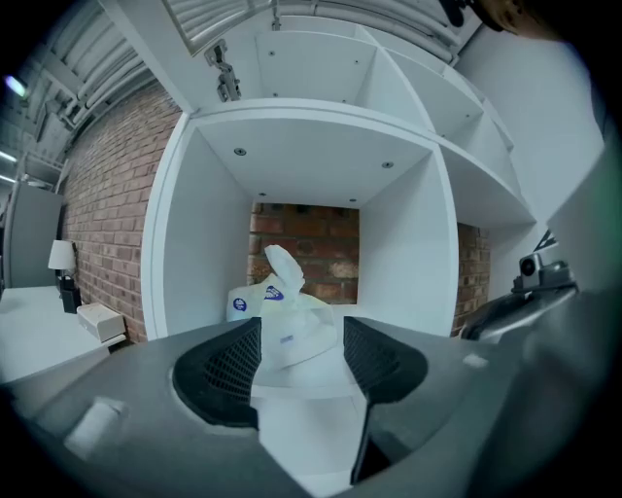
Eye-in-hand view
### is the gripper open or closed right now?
The gripper is open, with a gap between its fingers.

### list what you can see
white shelving, soft white package, brick wall, lamp, white table, gripper fingers

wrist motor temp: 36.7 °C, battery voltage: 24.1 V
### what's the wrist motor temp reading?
The wrist motor temp is 36.7 °C.

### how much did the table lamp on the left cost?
can't tell from the photo

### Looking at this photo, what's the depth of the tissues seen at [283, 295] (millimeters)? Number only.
146

